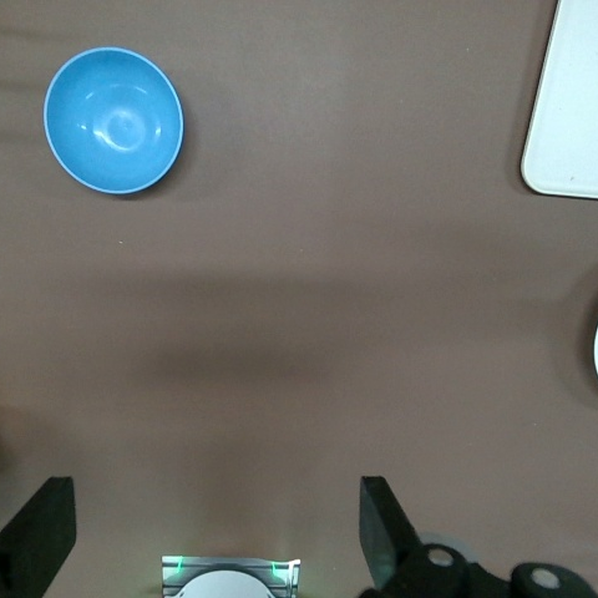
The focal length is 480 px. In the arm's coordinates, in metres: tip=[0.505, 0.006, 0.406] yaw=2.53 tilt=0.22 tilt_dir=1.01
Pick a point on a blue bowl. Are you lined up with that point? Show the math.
Blue bowl: at (113, 123)
Spot straight below the gripper: (235, 252)
Error right in the picture ~ -0.123 m
Error up in the picture ~ 0.141 m
Picture right, in the arm's axes = (cos(yaw), sin(yaw)) = (cos(2.53), sin(2.53)) = (-0.819, 0.574)
Picture up, in the arm's axes = (-sin(yaw), cos(yaw)) = (-0.574, -0.819)
Move = error right * picture right + error up * picture up = -0.123 * (-0.819, 0.574) + 0.141 * (-0.574, -0.819) = (0.020, -0.186) m
Target = tip + move = (0.505, 0.006) + (0.020, -0.186) = (0.525, -0.180) m
Length of the move = sqrt(0.020**2 + (-0.186)**2) = 0.187 m
Lined up (within 0.02 m)? 0.187 >= 0.02, so no
